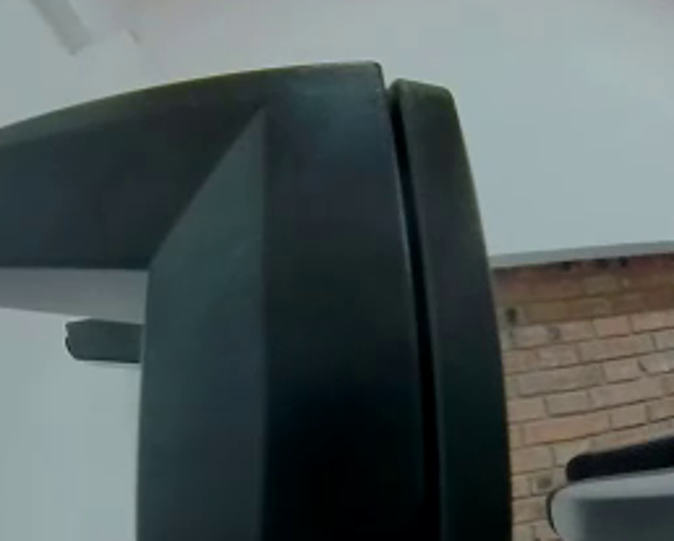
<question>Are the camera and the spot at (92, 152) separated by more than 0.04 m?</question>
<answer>Yep.</answer>
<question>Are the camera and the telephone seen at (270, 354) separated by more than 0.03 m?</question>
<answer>Yep.</answer>
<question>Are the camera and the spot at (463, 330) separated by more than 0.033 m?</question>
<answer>Yep.</answer>
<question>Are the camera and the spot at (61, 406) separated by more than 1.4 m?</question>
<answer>Nope.</answer>
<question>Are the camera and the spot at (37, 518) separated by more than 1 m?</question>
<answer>Nope.</answer>
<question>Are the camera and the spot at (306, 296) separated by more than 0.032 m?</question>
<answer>Yep.</answer>
